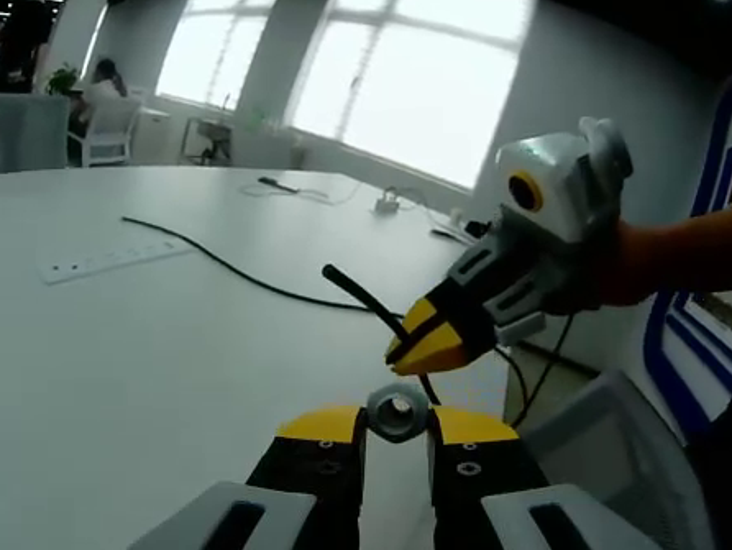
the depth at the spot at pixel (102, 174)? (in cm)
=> I'd estimate 76.9 centimeters.
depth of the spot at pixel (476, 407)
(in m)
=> Approximately 0.424 meters.
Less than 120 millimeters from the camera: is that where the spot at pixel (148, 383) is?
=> No
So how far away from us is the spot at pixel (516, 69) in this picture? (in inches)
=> Estimated at 77.1 inches.
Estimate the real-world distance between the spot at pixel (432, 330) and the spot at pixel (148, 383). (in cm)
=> It comes to 28.4 centimeters.
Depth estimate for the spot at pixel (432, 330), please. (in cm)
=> 22.1 centimeters, roughly.
